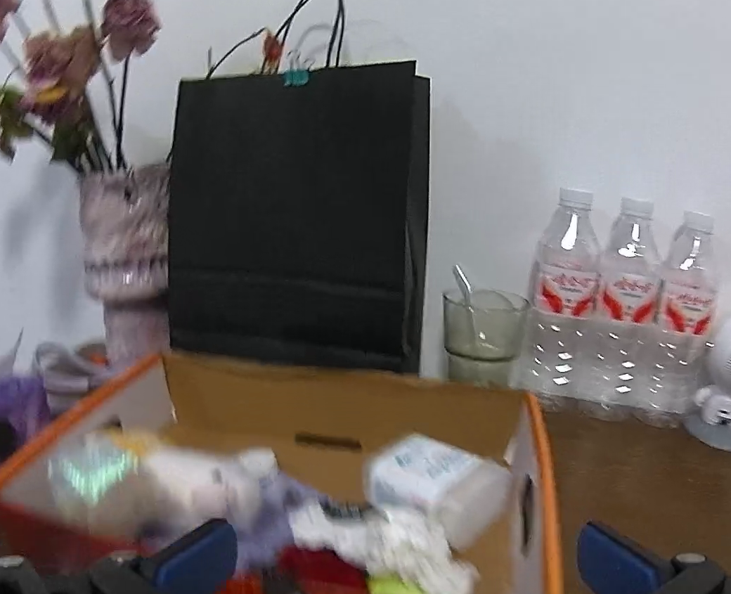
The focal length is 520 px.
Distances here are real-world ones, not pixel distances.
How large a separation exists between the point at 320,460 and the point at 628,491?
0.259m

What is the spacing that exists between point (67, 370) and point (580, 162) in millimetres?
634

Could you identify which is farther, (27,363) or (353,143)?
(27,363)

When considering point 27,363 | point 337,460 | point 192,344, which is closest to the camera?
point 337,460

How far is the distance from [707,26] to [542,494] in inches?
19.47

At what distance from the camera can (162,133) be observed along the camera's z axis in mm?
613

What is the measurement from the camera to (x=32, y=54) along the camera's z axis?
38.4cm

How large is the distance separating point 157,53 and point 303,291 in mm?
397

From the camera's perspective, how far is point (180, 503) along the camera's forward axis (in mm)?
260

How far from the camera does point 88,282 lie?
21.52 inches

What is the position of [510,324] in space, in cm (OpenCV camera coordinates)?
(13.6, 2.4, 47.8)

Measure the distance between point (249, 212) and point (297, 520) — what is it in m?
0.312

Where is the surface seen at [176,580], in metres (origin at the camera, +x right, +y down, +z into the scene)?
(-0.041, 0.057, 0.092)

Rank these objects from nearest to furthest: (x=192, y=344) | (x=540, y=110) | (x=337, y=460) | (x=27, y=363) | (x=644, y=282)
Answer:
1. (x=337, y=460)
2. (x=644, y=282)
3. (x=540, y=110)
4. (x=192, y=344)
5. (x=27, y=363)

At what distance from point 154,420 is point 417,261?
0.283 meters

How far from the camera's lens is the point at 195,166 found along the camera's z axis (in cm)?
48.8

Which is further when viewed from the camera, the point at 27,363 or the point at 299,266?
the point at 27,363

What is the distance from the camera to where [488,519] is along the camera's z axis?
31.6 centimetres

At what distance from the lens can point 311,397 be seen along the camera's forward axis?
0.424 m

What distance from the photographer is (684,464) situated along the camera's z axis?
1.324 ft

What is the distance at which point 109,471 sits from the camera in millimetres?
227

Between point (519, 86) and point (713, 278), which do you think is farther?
point (519, 86)

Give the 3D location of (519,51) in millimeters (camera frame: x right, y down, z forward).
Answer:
(147, -256, 475)
